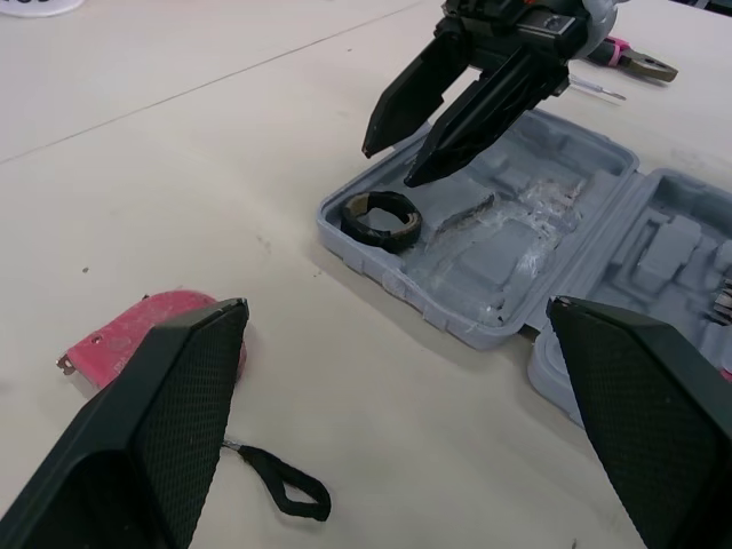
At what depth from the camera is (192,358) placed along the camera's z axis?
74 mm

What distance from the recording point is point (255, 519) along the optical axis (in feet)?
0.511

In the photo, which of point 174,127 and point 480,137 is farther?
point 174,127

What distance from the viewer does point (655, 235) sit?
0.251 meters

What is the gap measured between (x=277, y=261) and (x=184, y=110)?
0.169 meters

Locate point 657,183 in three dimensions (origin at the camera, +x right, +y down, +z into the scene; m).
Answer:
(0.184, -0.058, 0.279)

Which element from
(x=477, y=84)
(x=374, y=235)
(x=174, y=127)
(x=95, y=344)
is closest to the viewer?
(x=95, y=344)

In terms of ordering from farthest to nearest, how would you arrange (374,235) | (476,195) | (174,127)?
(174,127) → (476,195) → (374,235)

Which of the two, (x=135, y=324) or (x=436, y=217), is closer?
(x=135, y=324)

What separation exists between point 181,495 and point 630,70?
0.531 metres

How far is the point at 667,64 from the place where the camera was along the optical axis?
18.13 inches

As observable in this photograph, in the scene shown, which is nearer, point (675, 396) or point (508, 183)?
point (675, 396)

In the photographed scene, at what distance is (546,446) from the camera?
0.596 ft

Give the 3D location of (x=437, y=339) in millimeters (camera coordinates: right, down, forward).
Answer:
(34, 30, 212)

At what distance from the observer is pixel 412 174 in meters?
0.209

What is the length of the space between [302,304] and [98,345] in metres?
0.087

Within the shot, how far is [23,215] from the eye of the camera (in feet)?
0.809

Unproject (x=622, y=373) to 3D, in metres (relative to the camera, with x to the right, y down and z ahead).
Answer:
(0.044, 0.016, 0.076)

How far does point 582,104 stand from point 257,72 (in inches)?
10.99

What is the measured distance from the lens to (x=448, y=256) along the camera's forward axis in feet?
0.781

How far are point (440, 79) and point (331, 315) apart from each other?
0.446ft

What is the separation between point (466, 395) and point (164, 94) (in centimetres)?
31.0

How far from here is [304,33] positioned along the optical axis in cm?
43.3
